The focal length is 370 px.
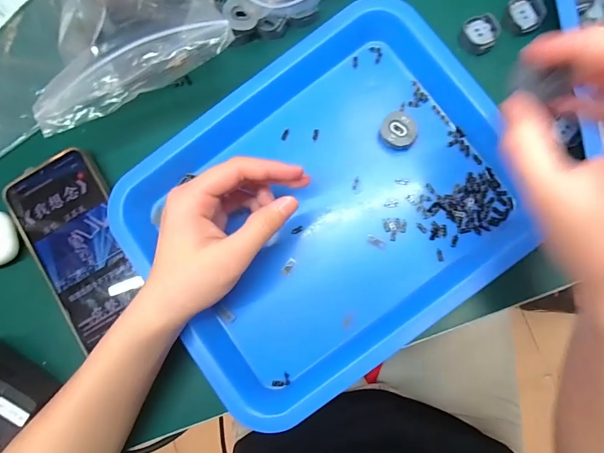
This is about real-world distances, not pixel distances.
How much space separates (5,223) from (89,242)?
0.072 meters

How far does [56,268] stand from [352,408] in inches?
12.74

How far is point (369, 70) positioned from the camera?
0.301 meters

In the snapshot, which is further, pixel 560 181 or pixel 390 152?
pixel 390 152

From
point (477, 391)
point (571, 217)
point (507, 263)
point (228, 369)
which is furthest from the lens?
point (477, 391)

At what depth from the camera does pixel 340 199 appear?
296mm

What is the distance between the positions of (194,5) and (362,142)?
0.574 ft

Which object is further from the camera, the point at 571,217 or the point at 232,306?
the point at 232,306

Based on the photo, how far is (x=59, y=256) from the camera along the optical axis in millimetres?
307

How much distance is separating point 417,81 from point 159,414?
13.19 inches

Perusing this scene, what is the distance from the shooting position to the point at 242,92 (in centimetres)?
29.3

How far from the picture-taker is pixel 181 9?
11.61 inches

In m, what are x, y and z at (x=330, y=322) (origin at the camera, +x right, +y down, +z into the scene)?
(0.023, 0.076, 0.291)

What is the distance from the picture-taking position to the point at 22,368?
307 millimetres

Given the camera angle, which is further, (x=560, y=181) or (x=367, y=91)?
(x=367, y=91)

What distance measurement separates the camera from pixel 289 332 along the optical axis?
0.295m

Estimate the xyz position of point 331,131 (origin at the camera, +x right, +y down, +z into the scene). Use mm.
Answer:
(25, -78, 301)

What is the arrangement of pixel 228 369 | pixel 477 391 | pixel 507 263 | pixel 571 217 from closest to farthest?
pixel 571 217, pixel 507 263, pixel 228 369, pixel 477 391

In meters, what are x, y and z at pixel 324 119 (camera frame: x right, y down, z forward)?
(0.019, -0.088, 0.302)

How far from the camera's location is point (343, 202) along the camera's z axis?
29.5 centimetres

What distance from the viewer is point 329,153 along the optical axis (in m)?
0.300

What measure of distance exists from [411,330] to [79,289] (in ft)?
0.869

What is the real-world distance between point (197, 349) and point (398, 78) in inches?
10.38
